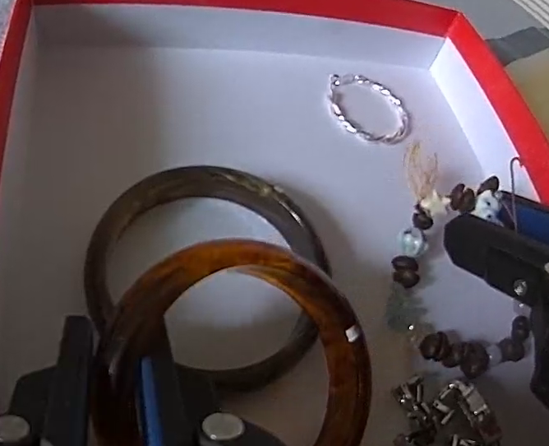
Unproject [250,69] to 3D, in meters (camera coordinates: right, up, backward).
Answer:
(-0.008, 0.065, -0.211)

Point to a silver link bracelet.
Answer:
(443, 427)

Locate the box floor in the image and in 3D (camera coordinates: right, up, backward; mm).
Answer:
(458, 306), at (68, -29, -173)

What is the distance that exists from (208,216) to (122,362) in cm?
7.2

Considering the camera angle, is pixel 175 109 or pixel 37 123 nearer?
pixel 37 123

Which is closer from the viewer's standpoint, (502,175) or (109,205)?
(109,205)

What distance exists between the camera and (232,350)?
140 millimetres

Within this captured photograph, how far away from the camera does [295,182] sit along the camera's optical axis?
184 mm

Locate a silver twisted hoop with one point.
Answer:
(369, 114)

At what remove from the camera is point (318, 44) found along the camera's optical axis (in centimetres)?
22.3

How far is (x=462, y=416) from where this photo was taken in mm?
144

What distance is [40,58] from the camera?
180mm

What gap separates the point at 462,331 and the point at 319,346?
57 mm

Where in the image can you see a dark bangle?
(205,188)

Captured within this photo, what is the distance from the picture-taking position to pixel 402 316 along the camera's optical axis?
164 millimetres

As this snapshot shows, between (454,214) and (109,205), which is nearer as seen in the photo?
(109,205)

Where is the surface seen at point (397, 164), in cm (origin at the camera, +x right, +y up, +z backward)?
(5.2, 2.3, -20.5)

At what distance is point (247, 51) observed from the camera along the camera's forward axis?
21.6 cm

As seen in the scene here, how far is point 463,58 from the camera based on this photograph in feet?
0.740

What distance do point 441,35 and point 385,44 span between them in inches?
1.30

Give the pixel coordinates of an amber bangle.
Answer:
[336, 304]

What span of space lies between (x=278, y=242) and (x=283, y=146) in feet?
0.142
